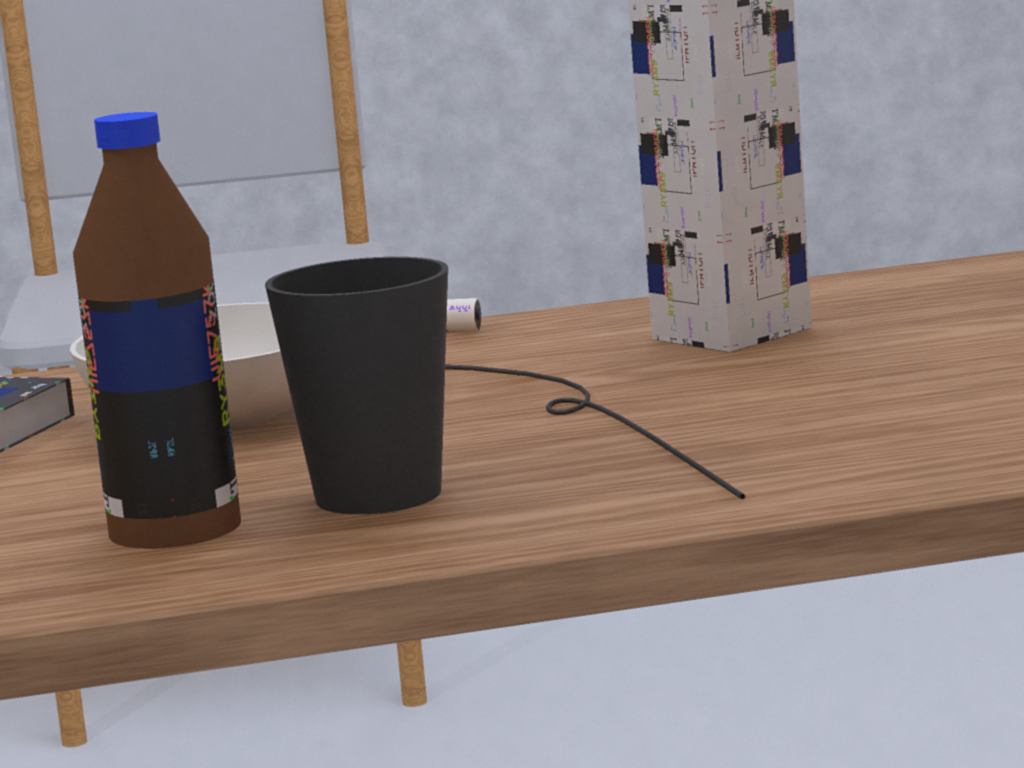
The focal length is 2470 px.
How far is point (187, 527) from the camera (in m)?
1.19
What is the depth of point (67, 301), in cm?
282.2
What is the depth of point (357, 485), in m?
1.21
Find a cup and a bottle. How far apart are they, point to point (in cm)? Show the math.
Cup: at (366, 377), depth ≈ 119.1 cm
Bottle: at (153, 350), depth ≈ 116.6 cm
Gap in the image plane ≈ 10.0 cm
Depth gap = 119.1 - 116.6 = 2.5 cm
Distance = √(gap in the image plane² + depth gap²) = √(10.0² + 2.5²) = 10.3 cm
